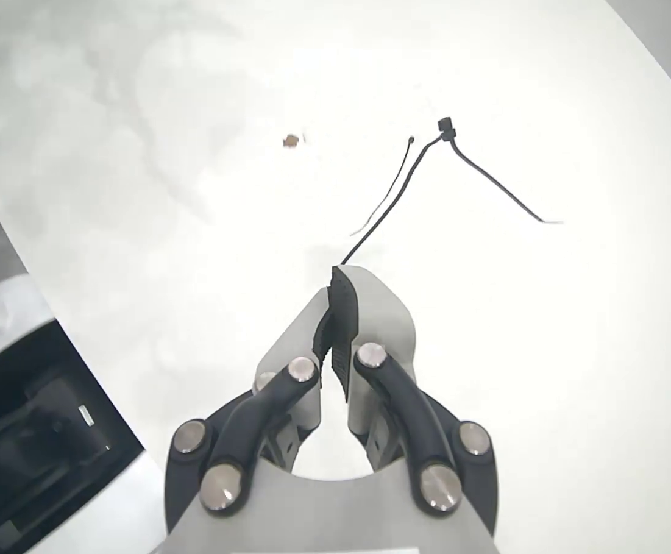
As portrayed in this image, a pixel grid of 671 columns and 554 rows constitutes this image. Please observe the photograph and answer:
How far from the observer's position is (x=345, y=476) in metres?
0.220

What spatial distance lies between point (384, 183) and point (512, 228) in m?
0.115

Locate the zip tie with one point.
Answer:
[403, 162]

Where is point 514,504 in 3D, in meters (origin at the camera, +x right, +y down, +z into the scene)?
(0.138, 0.179, 0.223)

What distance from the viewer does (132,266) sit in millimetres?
229

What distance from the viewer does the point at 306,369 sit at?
3.34 inches

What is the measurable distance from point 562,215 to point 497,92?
12.4 cm

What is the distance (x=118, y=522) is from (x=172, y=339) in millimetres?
468

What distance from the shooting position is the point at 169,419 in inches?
8.61

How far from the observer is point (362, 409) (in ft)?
0.281

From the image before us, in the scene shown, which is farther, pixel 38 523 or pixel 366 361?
pixel 38 523

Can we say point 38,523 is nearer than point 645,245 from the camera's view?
No

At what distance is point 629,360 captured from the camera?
0.777 feet

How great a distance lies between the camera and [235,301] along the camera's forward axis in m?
0.229

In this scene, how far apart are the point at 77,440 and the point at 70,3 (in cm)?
64.7

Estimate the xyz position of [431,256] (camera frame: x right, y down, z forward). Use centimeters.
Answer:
(7.4, -1.3, 23.8)

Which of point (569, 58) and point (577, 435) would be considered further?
point (569, 58)

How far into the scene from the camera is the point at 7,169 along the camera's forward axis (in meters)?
0.237
